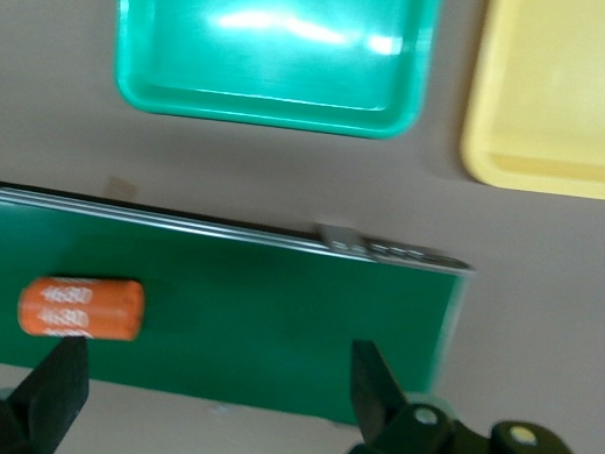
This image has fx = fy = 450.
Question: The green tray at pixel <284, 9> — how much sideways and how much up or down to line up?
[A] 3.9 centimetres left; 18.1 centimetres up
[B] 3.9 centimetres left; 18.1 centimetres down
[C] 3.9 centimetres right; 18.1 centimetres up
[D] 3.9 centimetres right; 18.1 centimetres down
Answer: C

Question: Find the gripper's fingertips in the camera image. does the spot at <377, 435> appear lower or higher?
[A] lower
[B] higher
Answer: A

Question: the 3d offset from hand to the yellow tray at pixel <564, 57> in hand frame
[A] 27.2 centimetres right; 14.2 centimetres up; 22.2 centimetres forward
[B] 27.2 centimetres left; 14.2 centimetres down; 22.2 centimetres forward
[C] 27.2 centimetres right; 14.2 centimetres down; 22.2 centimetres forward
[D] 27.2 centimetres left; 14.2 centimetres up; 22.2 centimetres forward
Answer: A

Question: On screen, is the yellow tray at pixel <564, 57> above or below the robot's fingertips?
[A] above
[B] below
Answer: A

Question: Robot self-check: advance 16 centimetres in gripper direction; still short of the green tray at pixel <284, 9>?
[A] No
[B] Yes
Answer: B

